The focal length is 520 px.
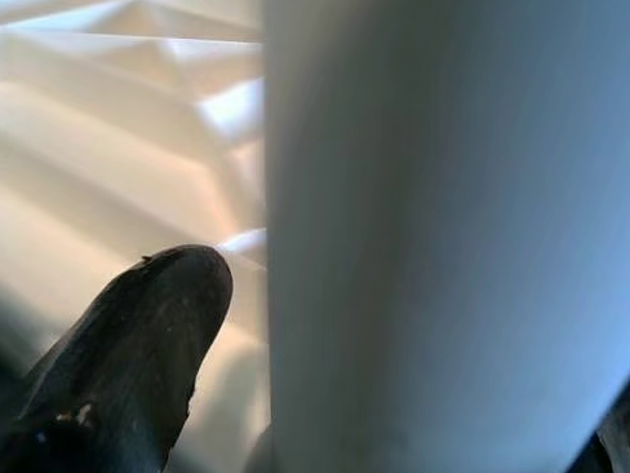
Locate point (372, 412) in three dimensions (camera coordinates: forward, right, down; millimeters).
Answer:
(59, 7, 20)

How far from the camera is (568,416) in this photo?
6.1cm

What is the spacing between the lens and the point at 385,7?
0.038 m

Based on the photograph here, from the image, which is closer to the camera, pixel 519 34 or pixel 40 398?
pixel 519 34

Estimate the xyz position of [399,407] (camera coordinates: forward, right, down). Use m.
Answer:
(0.057, 0.009, 0.019)

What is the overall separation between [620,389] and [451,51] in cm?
5.2

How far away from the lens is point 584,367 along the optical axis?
0.057 metres

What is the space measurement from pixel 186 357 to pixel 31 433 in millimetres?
25

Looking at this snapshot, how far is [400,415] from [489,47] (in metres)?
0.039

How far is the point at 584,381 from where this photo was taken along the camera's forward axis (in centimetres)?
5.8

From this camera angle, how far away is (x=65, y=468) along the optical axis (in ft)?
0.193

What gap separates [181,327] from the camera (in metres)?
0.079

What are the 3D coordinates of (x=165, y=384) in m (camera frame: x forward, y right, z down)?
(0.073, -0.020, 0.020)

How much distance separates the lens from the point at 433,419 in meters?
0.057

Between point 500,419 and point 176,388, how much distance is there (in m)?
0.044

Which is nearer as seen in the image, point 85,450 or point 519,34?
point 519,34

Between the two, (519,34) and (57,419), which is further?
(57,419)

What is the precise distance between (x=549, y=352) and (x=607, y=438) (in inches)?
1.00

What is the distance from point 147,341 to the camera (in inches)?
2.73

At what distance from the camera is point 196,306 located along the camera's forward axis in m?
0.085
